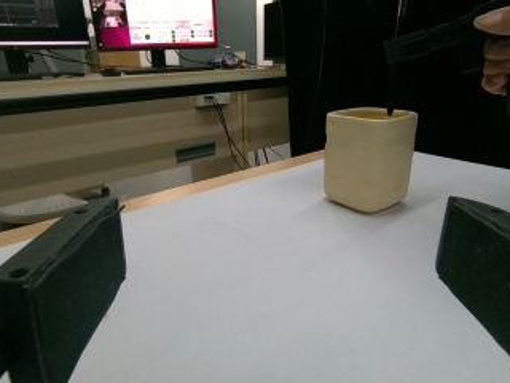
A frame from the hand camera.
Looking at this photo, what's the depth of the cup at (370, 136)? 36.6 cm
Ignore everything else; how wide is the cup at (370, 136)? 9.6 cm
